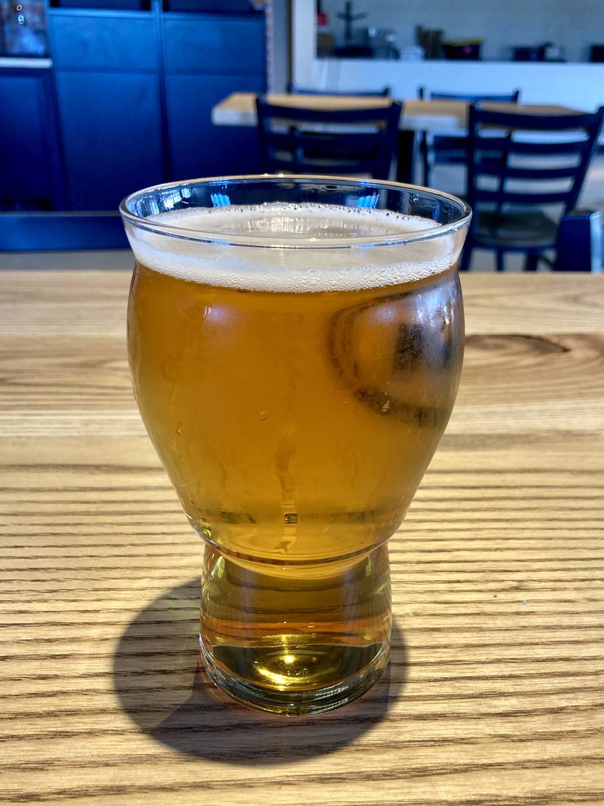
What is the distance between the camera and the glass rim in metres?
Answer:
0.259 m
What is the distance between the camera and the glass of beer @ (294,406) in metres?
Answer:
0.272 m
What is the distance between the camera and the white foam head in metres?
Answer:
0.259 m
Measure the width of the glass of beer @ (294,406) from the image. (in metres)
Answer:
0.080 m
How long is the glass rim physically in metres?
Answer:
0.085 m
